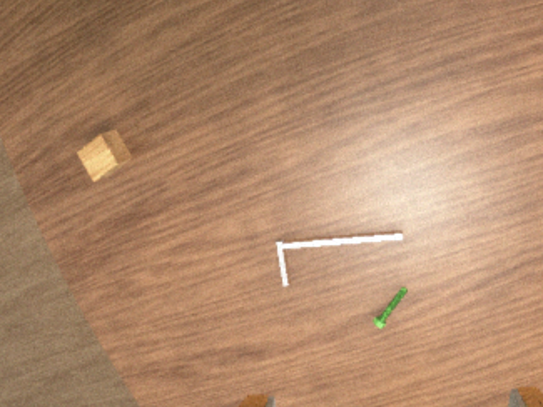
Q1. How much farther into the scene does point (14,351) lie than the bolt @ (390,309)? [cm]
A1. Around 113.5 cm.

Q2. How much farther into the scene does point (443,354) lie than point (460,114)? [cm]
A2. Around 4.1 cm.

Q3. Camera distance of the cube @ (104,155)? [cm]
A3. Around 29.3 cm.

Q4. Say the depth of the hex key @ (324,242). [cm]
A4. Around 29.7 cm.

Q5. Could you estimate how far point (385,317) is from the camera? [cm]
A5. Around 30.2 cm.

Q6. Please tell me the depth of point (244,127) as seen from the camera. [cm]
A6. Around 29.4 cm.

